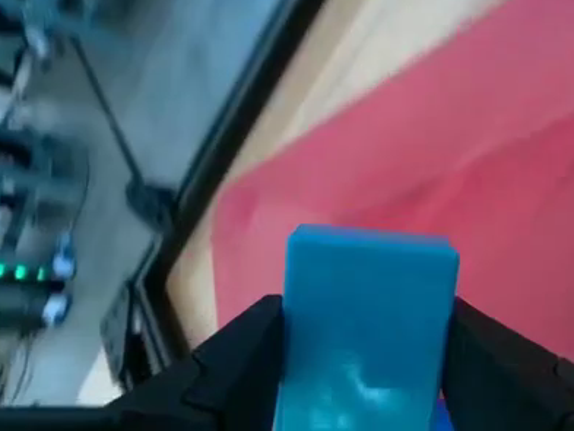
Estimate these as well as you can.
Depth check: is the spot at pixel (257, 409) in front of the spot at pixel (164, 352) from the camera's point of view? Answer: yes
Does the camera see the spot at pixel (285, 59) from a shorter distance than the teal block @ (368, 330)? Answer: no
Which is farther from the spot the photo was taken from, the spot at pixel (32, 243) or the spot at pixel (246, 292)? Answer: the spot at pixel (32, 243)
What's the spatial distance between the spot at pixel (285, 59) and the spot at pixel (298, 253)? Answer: 255 mm
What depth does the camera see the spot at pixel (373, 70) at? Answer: 260 mm
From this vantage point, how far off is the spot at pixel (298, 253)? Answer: 93 mm
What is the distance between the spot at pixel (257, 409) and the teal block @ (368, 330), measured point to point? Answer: 27 mm
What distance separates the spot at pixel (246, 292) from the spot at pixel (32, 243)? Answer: 4066 mm
